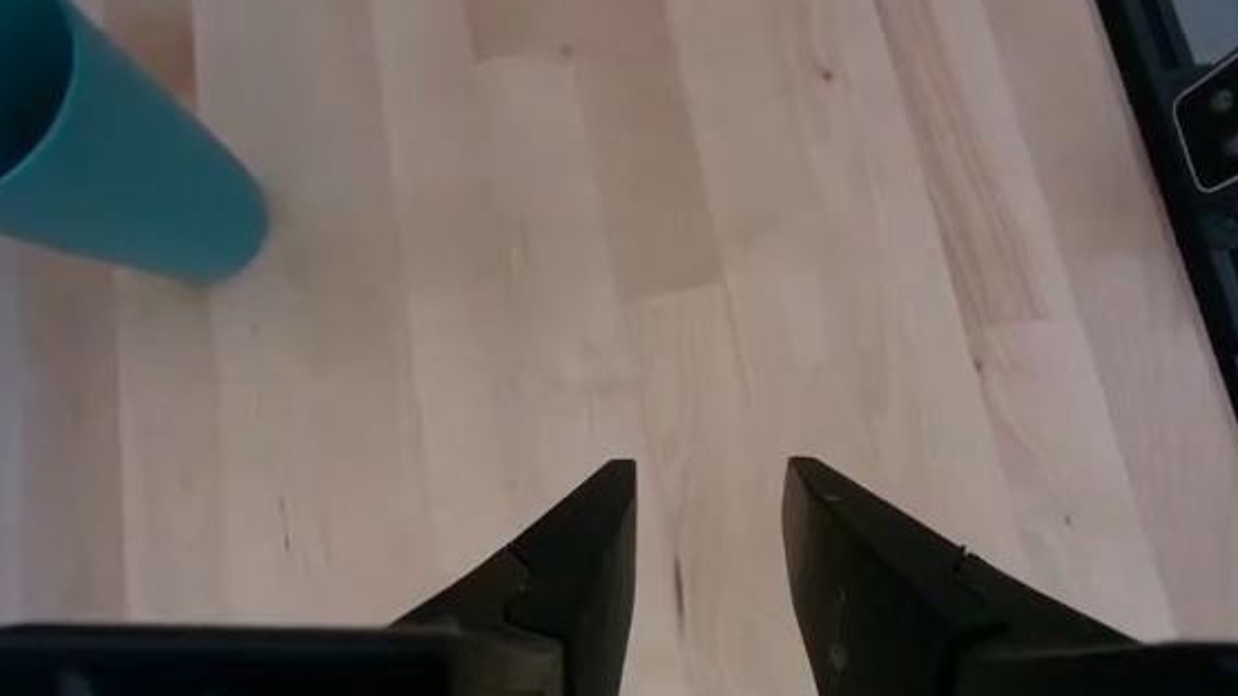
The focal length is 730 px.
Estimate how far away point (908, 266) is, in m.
0.306
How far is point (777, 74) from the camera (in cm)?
32.8
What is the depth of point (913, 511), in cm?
28.8
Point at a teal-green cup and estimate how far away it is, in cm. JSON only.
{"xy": [59, 150], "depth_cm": 21.5}
